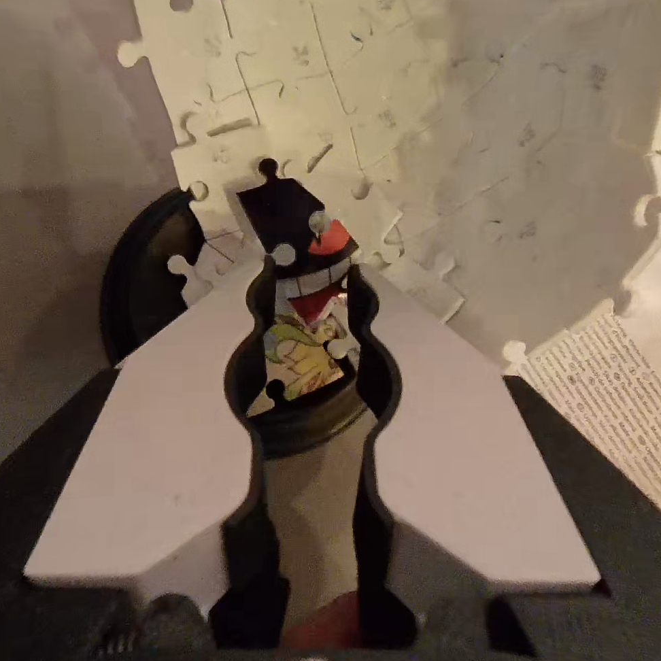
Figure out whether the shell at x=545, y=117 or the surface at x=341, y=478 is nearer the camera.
The shell at x=545, y=117.

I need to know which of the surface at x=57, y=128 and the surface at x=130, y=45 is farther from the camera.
The surface at x=57, y=128.

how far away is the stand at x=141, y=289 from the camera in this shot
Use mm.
About 153 mm.

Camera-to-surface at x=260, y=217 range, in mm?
About 145 mm.

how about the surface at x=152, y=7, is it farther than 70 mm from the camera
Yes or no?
Yes.

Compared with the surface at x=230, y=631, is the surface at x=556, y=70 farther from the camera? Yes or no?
No.

